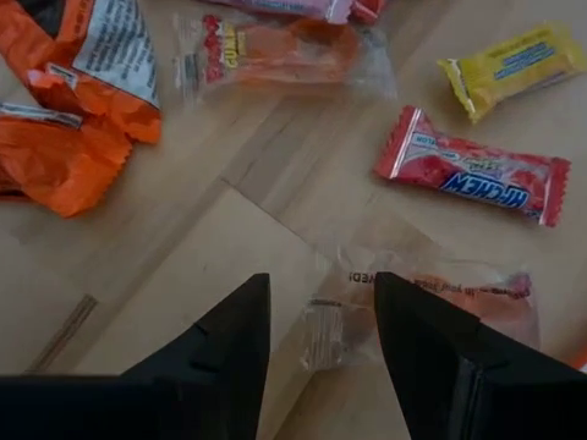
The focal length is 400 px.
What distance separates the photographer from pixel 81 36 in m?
0.108

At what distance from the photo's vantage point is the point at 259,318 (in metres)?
0.083

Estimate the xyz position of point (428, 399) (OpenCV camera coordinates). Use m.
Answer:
(0.025, 0.034, 0.075)

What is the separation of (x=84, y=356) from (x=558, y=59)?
0.187 meters

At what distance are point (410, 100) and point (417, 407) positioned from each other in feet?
0.331

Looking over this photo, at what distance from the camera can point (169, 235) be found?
0.388 feet

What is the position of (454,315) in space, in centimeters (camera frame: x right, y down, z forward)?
(3.1, 1.9, 7.8)

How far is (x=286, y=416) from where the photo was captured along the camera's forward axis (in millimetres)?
113

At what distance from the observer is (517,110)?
146mm

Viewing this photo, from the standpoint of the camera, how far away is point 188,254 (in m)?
0.118

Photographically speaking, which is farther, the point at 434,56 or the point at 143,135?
the point at 434,56

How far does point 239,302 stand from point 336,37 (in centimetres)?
9.4

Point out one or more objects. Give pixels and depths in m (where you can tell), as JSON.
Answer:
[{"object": "red candy", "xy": [473, 179], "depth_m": 0.127}, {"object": "clear pink-tinted candy", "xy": [509, 314]}]

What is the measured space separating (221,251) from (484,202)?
0.087 m

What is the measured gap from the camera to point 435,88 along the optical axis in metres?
0.143

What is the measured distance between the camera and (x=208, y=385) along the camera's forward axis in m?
0.052

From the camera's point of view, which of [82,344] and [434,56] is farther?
[434,56]
